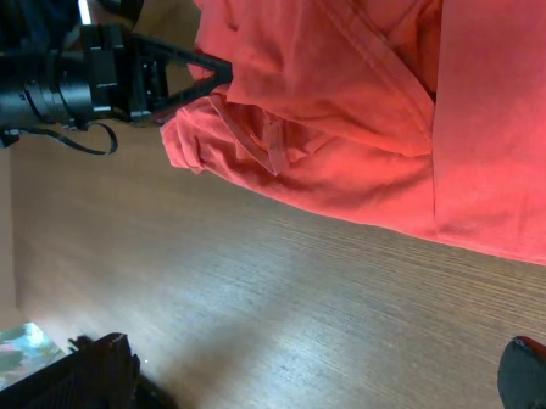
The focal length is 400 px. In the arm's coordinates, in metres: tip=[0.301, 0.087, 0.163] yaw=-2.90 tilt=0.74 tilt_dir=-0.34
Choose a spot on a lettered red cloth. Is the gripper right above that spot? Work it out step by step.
Lettered red cloth: pixel (544, 171)
Spot straight below the gripper: (499, 259)
Offset right in the image ≈ 0.025 m
Offset up in the image ≈ 0.051 m
Image right, in the arm's axes = (cos(yaw), sin(yaw)) = (cos(-2.90), sin(-2.90)) = (-0.971, -0.239)
Image up, in the arm's axes = (-sin(yaw), cos(yaw)) = (0.239, -0.971)
Move = offset right · image right + offset up · image up = 0.025 · (-0.971, -0.239) + 0.051 · (0.239, -0.971) = (-0.012, -0.055) m
Goal = tip + move = (0.301, 0.087) + (-0.012, -0.055) = (0.289, 0.032) m
Length of the move = √((-0.012)² + (-0.055)²) = 0.056 m
Lined up (within 0.02 m)? 0.056 ≥ 0.02, so no
